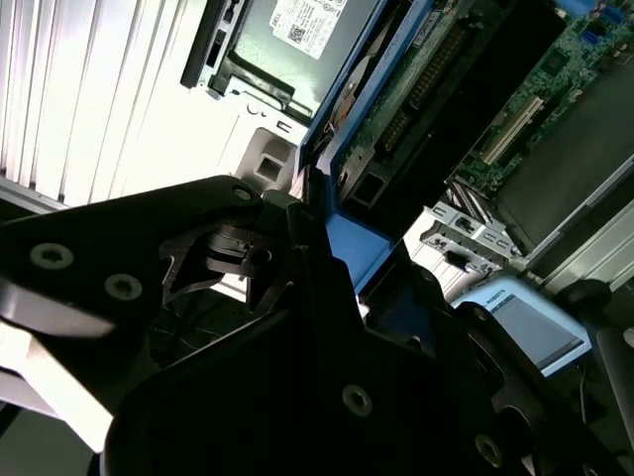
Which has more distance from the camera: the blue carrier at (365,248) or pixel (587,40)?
pixel (587,40)
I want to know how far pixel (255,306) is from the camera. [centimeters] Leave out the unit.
10.8
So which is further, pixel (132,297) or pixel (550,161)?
pixel (550,161)
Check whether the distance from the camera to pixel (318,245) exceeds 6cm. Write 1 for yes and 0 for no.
1
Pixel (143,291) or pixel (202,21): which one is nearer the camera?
pixel (143,291)
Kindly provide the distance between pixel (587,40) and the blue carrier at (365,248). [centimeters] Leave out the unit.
41.9
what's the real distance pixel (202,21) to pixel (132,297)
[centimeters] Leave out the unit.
25.8
